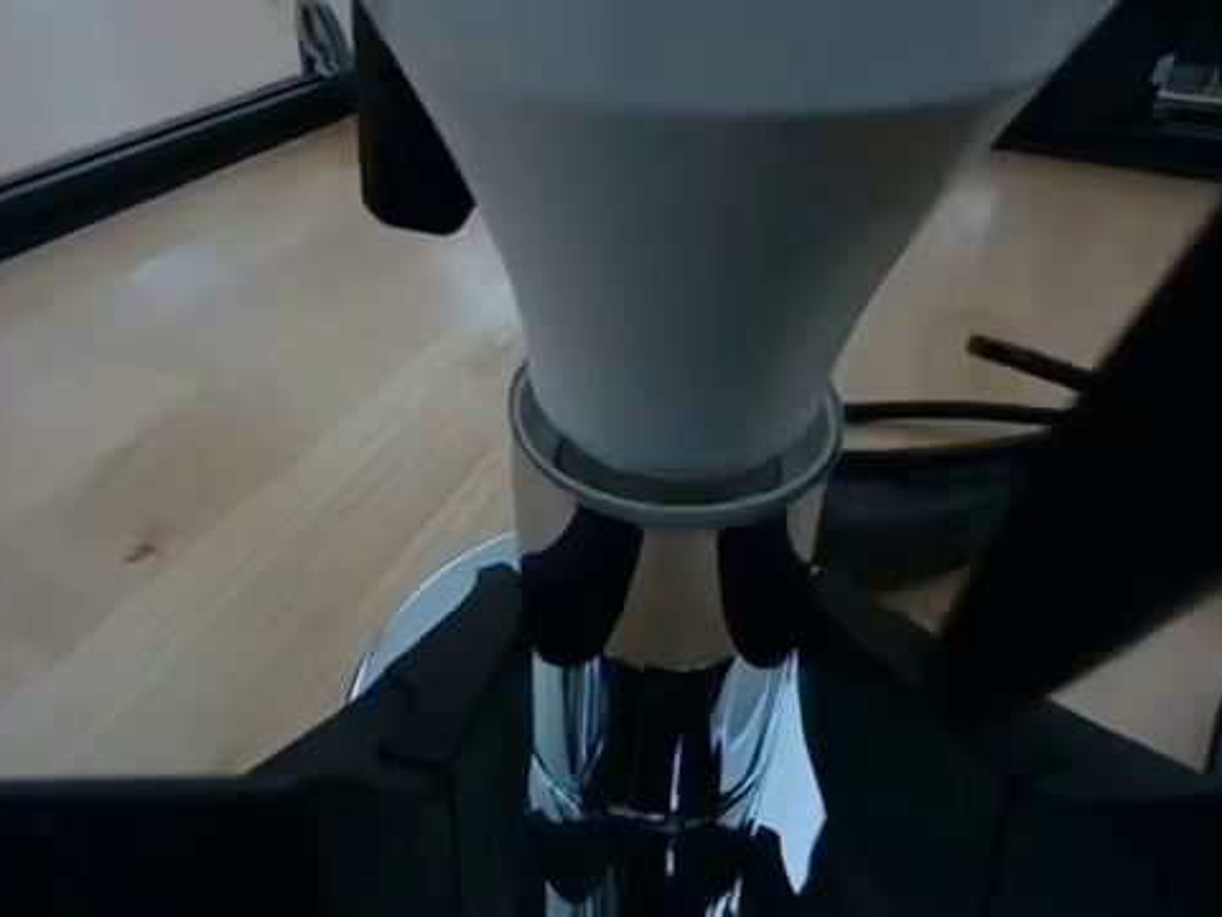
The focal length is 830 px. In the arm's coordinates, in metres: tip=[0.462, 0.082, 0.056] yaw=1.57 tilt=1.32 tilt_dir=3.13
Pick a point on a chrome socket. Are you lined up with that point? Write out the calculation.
Chrome socket: pixel (645, 739)
Spot straight below the gripper: (627, 847)
Gap right in the image ≈ -0.002 m
Gap up in the image ≈ -0.010 m, ignoring height (the point only appears above the landing spot because of the viewpoint)
Image right, in the arm's axes = (cos(yaw), sin(yaw)) = (cos(1.57), sin(1.57)) = (0.001, 1.000)
Image up, in the arm's axes = (-sin(yaw), cos(yaw)) = (-1.000, 0.001)
Move = gap right × image right + gap up × image up = -0.002 × (0.001, 1.000) + (-0.010) × (-1.000, 0.001) = (0.010, -0.002) m
Goal = tip + move = (0.462, 0.082) + (0.010, -0.002) = (0.472, 0.080) m
Distance to move = √(0.010² + (-0.002)²) = 0.010 m
Lined up (within 0.02 m)? 0.010 < 0.02, so yes
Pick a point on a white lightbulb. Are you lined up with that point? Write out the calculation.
White lightbulb: pixel (675, 281)
Spot straight below the gripper: (627, 847)
Gap right in the image ≈ -0.006 m, ignoring height (the point only appears right of the landing spot because of the viewpoint)
Gap up in the image ≈ -0.017 m, ignoring height (the point only appears above the landing spot because of the viewpoint)
Image right, in the arm's axes = (cos(yaw), sin(yaw)) = (cos(1.57), sin(1.57)) = (0.001, 1.000)
Image up, in the arm's axes = (-sin(yaw), cos(yaw)) = (-1.000, 0.001)
Move = gap right × image right + gap up × image up = -0.006 × (0.001, 1.000) + (-0.017) × (-1.000, 0.001) = (0.017, -0.006) m
Goal = tip + move = (0.462, 0.082) + (0.017, -0.006) = (0.479, 0.076) m
Distance to move = √(0.017² + (-0.006)²) = 0.018 m
Lined up (within 0.02 m)? 0.018 < 0.02, so yes
